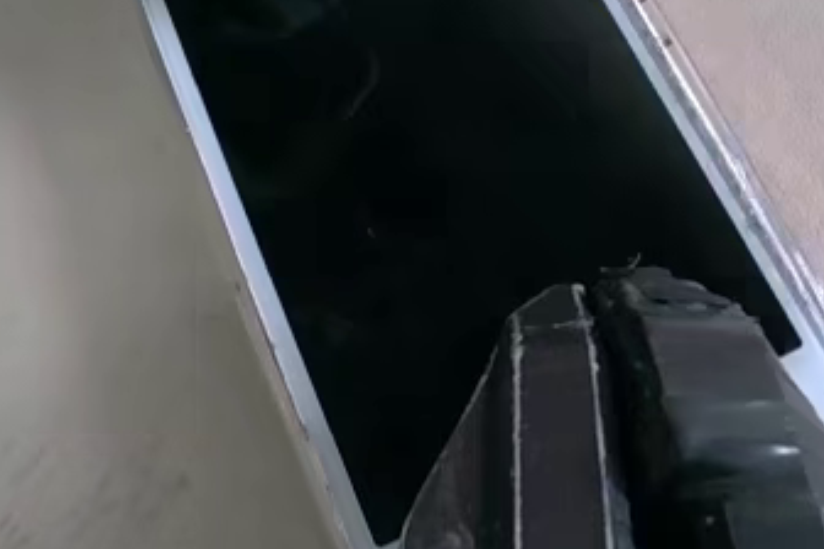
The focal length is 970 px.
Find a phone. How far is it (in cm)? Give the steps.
Position in the image: (486, 128)
Opposite edges: (231, 255), (691, 71)
Apparent span = sqrt((691 - 231)^2 + (255 - 71)^2) = 495 px
Physical span ≈ 6.0 cm
Depth = focal length * physical span / apparent span = 970 * 6.0 / 495 = 11.8 cm
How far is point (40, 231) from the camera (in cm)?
12.5
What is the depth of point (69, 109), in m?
0.129
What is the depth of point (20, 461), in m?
0.118
